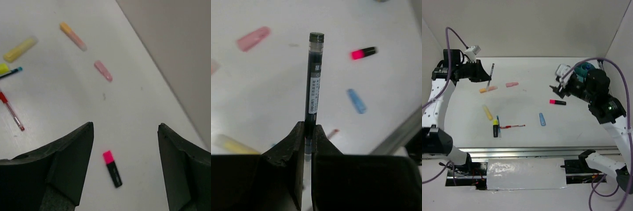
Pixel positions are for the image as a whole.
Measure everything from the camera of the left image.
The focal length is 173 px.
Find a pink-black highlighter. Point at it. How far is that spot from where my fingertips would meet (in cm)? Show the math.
Where the fingertips would meet: at (124, 126), depth ≈ 14.9 cm
Pink-black highlighter: at (112, 169), depth ≈ 49.4 cm
Ahead = object depth - fingertip depth = 49.4 - 14.9 = 34.5 cm
Right of the fingertips ≈ -4.9 cm
Down from the fingertips ≈ 16.8 cm
Straight-line distance = sqrt(ahead^2 + right^2 + down^2) = sqrt(34.5^2 + (-4.9)^2 + 16.8^2) = 38.7 cm
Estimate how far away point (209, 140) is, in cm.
71.0
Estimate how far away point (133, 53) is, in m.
0.727
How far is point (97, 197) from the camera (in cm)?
46.0
